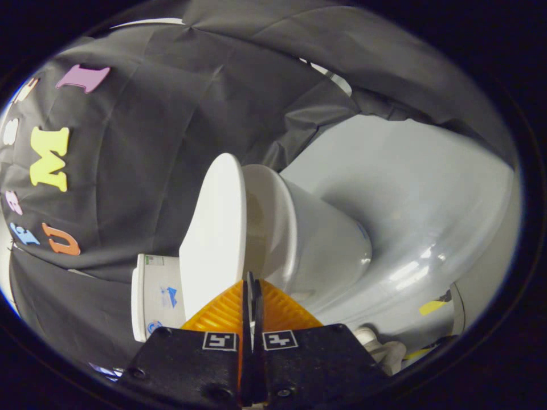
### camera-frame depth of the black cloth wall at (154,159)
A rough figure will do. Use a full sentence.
The scene depth at the black cloth wall at (154,159) is 76 centimeters.

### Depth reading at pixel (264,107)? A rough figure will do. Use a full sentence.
In camera coordinates, pixel (264,107) has a depth of 81 centimeters.

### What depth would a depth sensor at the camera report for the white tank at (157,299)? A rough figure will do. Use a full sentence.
The camera sees the white tank at (157,299) at a depth of 38 centimeters.

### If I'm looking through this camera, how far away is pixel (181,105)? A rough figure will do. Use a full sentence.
From the viewpoint of this photo, pixel (181,105) is 67 centimeters away.

